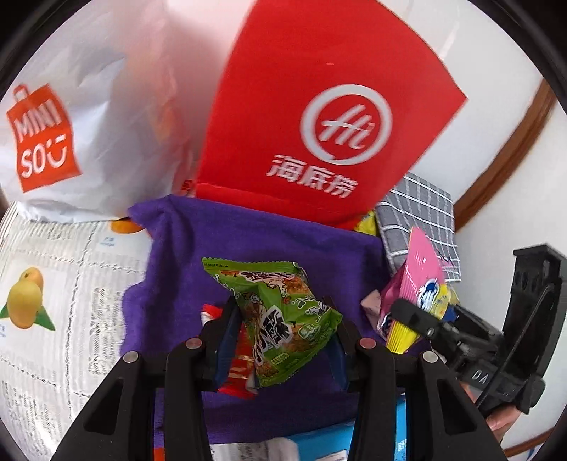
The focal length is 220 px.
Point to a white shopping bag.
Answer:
(71, 124)

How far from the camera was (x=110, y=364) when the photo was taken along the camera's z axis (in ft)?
0.377

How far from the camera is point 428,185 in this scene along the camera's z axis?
38.8 centimetres

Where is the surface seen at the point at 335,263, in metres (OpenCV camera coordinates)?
(0.073, 0.022, 0.278)

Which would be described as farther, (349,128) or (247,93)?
(349,128)

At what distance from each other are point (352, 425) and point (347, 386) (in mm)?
104

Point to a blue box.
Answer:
(319, 440)

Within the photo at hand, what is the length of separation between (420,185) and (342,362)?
446 mm

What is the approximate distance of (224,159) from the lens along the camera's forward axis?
0.181m

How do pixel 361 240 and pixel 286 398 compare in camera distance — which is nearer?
pixel 286 398

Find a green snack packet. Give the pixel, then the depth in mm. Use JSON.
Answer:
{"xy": [283, 319], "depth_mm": 87}

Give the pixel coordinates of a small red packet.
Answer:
[237,358]

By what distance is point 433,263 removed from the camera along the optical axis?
0.151 meters

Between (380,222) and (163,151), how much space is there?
11.34 inches

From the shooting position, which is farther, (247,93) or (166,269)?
(166,269)

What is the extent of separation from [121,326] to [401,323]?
22.6 centimetres

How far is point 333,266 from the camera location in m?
0.273

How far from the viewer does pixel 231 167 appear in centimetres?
19.1

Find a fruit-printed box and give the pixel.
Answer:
(53, 283)

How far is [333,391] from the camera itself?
0.558 ft

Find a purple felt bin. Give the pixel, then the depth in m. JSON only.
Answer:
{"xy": [247, 227], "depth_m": 0.229}

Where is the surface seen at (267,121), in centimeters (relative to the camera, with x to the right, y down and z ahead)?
(-1.0, -10.1, 15.4)

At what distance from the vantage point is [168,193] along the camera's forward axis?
20.8 cm
